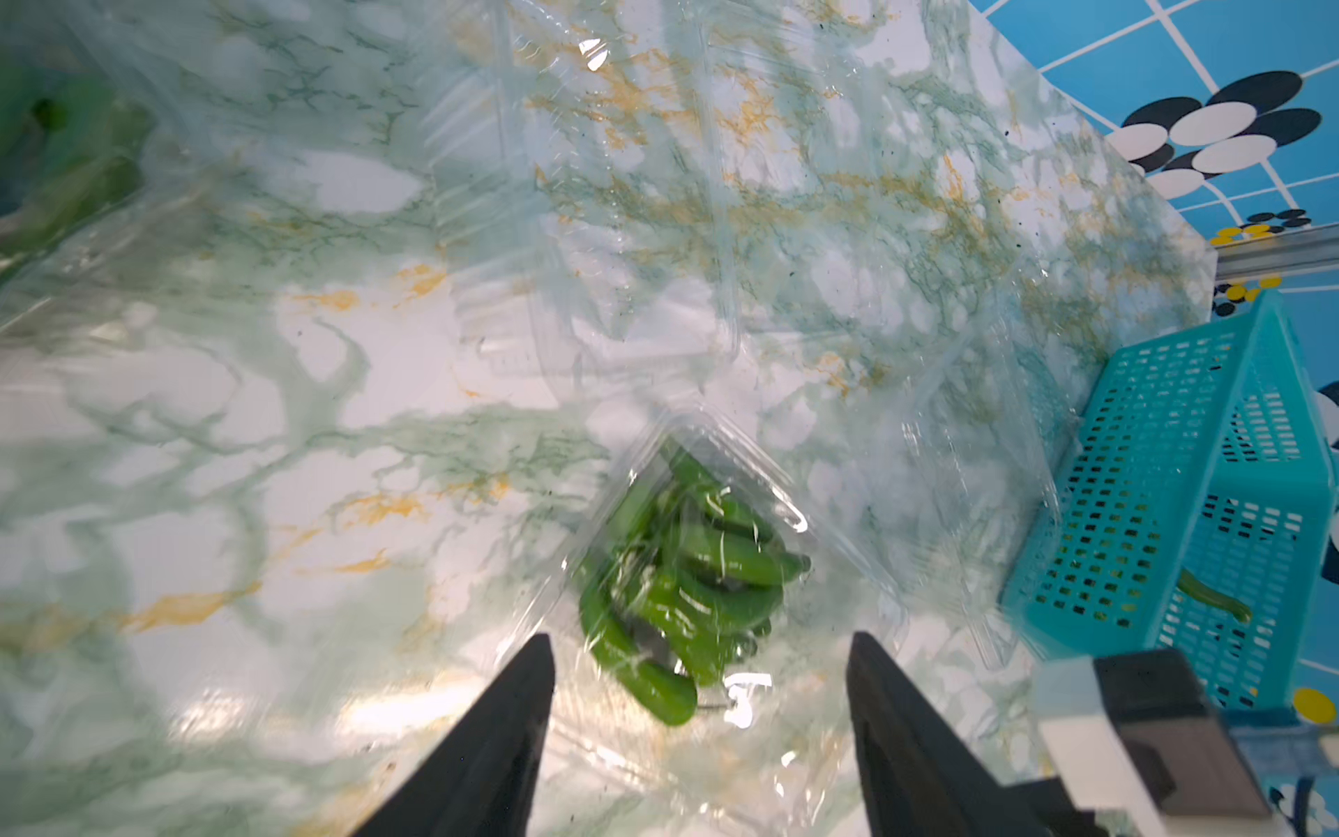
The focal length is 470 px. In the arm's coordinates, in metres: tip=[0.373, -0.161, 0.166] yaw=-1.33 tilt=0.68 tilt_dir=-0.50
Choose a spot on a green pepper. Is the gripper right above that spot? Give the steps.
Green pepper: at (662, 690)
Spot straight below the gripper: (544, 509)
Error right in the image ≈ 0.048 m
Error up in the image ≈ -0.081 m
Image right, in the arm's axes = (cos(yaw), sin(yaw)) = (cos(-1.33), sin(-1.33)) = (0.238, -0.971)
Image up, in the arm's axes = (-sin(yaw), cos(yaw)) = (0.971, 0.238)
Move = error right × image right + error up × image up = 0.048 × (0.238, -0.971) + (-0.081) × (0.971, 0.238) = (-0.067, -0.066) m
Goal = tip + move = (0.373, -0.161) + (-0.067, -0.066) = (0.306, -0.227) m
Distance to move = √((-0.067)² + (-0.066)²) = 0.094 m
Lined up (within 0.02 m)? 0.094 ≥ 0.02, so no
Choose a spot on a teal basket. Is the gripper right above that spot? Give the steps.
Teal basket: at (1197, 472)
Spot straight below the gripper: (544, 509)
Error right in the image ≈ 0.406 m
Error up in the image ≈ 0.000 m
Image right, in the arm's axes = (cos(yaw), sin(yaw)) = (cos(-1.33), sin(-1.33)) = (0.238, -0.971)
Image up, in the arm's axes = (-sin(yaw), cos(yaw)) = (0.971, 0.238)
Move = error right × image right + error up × image up = 0.406 × (0.238, -0.971) + 0.000 × (0.971, 0.238) = (0.097, -0.394) m
Goal = tip + move = (0.373, -0.161) + (0.097, -0.394) = (0.470, -0.555) m
Distance to move = √(0.097² + (-0.394)²) = 0.406 m
Lined up (within 0.02 m)? 0.406 ≥ 0.02, so no
